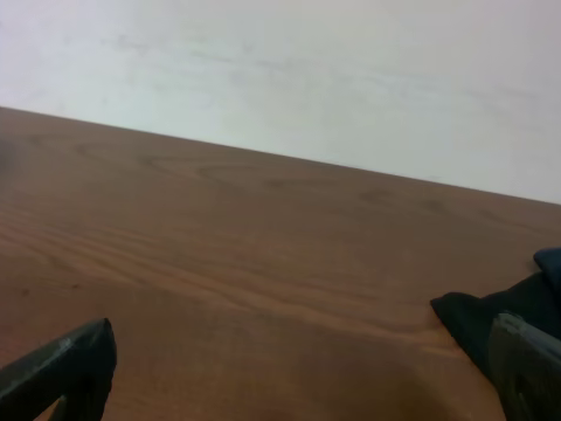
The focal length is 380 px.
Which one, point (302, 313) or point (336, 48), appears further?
point (336, 48)

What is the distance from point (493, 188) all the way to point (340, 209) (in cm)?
26.0

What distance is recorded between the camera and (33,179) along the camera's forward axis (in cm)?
49.7

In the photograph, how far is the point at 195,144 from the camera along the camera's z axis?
0.641m

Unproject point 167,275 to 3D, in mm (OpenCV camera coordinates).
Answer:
(-106, 61, 364)

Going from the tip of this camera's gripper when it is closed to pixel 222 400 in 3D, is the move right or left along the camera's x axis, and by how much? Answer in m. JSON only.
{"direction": "left", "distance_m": 0.044}

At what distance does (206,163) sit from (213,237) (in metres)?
0.194

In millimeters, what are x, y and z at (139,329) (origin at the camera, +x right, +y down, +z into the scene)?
(-112, 95, 308)

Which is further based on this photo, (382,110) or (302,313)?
(382,110)

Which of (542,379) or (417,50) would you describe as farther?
(417,50)

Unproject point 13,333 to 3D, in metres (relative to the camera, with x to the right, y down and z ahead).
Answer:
(-0.202, 0.093, 0.295)

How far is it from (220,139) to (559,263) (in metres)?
0.498

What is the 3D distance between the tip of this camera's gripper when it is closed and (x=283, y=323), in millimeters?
238

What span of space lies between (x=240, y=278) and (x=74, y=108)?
50.9 centimetres

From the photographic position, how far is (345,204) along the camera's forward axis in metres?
0.509

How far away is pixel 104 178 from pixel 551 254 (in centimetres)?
54.5

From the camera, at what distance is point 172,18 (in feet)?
1.838

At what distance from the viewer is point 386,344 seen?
1.024 ft

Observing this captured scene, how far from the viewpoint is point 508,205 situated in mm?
545

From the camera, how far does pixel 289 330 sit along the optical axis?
31.9 cm

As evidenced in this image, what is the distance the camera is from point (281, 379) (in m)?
0.278

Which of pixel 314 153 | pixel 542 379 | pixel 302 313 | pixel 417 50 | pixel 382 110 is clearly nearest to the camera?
pixel 542 379

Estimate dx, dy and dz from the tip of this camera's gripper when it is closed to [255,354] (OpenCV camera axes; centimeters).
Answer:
(-2.3, 7.8, 20.1)

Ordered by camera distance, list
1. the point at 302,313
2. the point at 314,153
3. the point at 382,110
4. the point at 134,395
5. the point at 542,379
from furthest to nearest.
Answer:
the point at 314,153, the point at 382,110, the point at 302,313, the point at 134,395, the point at 542,379

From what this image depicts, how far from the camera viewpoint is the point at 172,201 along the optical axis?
0.480 metres

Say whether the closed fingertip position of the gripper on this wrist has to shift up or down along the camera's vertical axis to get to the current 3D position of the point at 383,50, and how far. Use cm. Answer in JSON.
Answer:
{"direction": "up", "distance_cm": 25.3}

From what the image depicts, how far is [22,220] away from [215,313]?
0.254 meters
